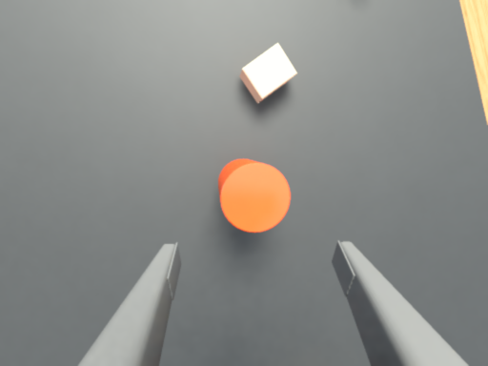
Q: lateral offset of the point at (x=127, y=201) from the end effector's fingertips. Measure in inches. Left by 4.6 in.
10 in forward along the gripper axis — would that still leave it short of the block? Nope.
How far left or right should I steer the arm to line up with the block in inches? Right by 0.7 in.
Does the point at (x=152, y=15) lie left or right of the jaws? Left.
